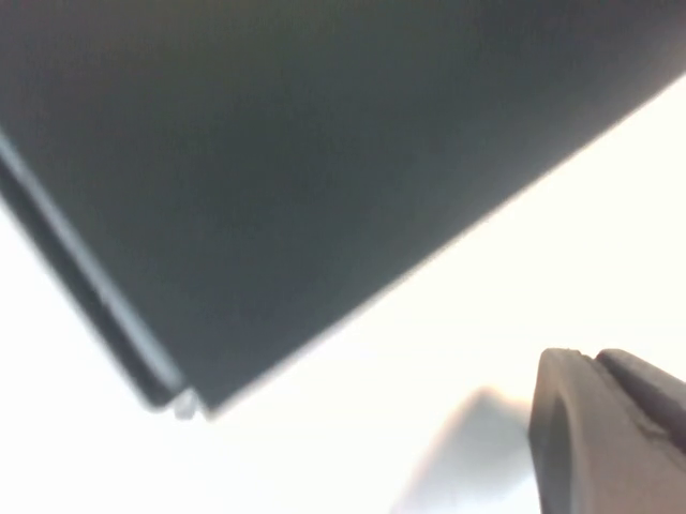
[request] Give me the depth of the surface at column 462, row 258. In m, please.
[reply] About 0.121 m.
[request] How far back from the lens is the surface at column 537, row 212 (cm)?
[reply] I'd estimate 12.8 cm.
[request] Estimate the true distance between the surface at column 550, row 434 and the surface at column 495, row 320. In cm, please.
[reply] They're about 2.5 cm apart.
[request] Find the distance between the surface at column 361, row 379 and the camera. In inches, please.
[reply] The camera is 4.3 in from the surface at column 361, row 379.
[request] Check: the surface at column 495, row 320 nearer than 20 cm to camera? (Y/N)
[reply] Y.
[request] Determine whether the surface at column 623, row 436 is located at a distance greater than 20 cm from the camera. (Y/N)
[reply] N.
